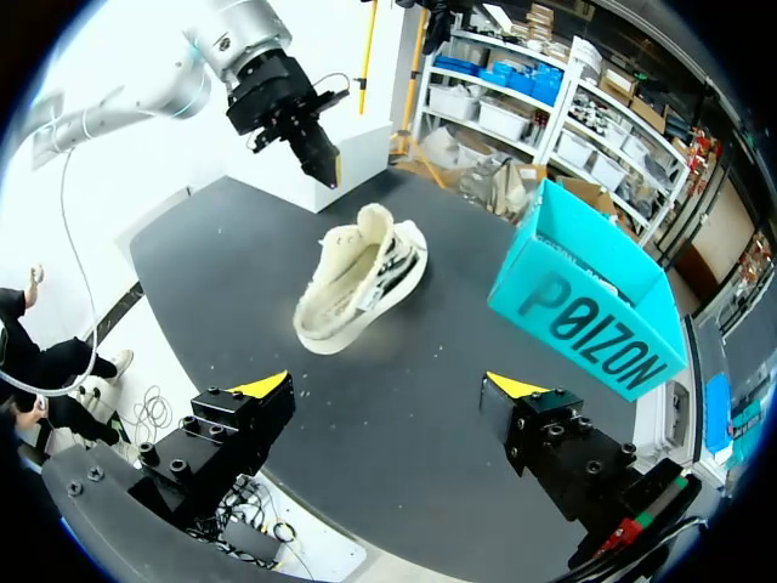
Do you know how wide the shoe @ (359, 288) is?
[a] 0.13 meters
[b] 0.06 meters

a

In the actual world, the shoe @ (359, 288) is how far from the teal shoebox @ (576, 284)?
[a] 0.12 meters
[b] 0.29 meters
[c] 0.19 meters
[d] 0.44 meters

b

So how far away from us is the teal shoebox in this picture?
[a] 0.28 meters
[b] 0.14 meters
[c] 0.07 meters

a

